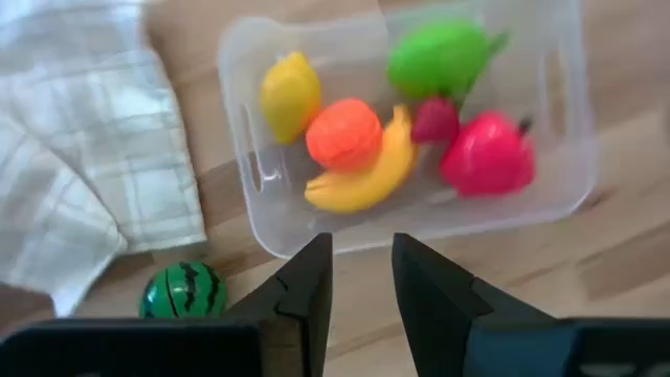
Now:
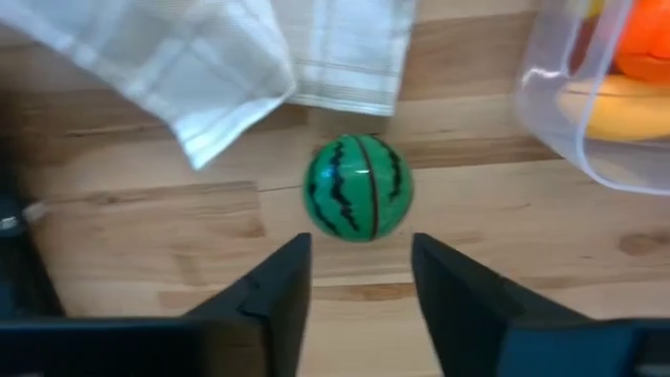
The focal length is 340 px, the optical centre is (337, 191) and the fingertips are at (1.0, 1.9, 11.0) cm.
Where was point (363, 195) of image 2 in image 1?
[168, 310]
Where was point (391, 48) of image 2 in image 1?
[184, 197]
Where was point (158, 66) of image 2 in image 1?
[26, 258]
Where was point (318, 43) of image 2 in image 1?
[136, 209]
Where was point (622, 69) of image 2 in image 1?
[326, 167]
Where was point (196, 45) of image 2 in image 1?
[47, 237]
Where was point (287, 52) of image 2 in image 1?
[110, 223]
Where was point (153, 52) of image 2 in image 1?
[20, 251]
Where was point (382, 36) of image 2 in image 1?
[175, 191]
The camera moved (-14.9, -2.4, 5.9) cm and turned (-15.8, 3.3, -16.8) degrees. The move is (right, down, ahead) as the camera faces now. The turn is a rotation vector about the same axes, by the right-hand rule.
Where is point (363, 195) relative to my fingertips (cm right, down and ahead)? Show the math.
In image 1: (168, 310)
Lens distortion: small
Without the rotation = (168, 310) rotated by (15.8, -3.3, 16.8) degrees = (136, 160)
Shift in x = 136 - 363 = -227 px
Pixels from centre = 136 - 337 = -201 px
Depth = (focal length · move right - pixels from centre · move ahead) / shift = (340 · (-14.9) - (-201) · 5.9) / (-227) = (-5066 - (-1185.9)) / (-227) = -3880.1 / (-227) = 17.1 cm
Right of the camera = (x - centre x) · depth / focal length = (363 - 337) · 17.1 / 340 = 1.3 cm
Down from the camera = (y - centre y) · depth / focal length = (195 - 191) · 17.1 / 340 = 0.2 cm
From the fingertips = (right, down, depth) - fingertips = (1.3, 0.2, 17.1) - (1.0, 1.9, 11.0) = (0.3, -1.7, 6.1) cm
Between the fingers? no
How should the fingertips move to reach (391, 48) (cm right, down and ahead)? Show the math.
In image 1: (184, 197)
Lens distortion: small
Without the rotation = (184, 197) rotated by (15.8, -3.3, 16.8) degrees = (171, 49)
Shift in x = 171 - 391 = -220 px
Pixels from centre = 171 - 337 = -166 px
Depth = (focal length · move right - pixels from centre · move ahead) / shift = (340 · (-14.9) - (-166) · 5.9) / (-220) = (-5066 - (-979.4)) / (-220) = -4086.6 / (-220) = 18.6 cm
Right of the camera = (x - centre x) · depth / focal length = (391 - 337) · 18.6 / 340 = 3.0 cm
Down from the camera = (y - centre y) · depth / focal length = (48 - 191) · 18.6 / 340 = -7.8 cm
From the fingertips = (right, down, depth) - fingertips = (3.0, -7.8, 18.6) - (1.0, 1.9, 11.0) = (2.0, -9.7, 7.6) cm
Between the fingers? no
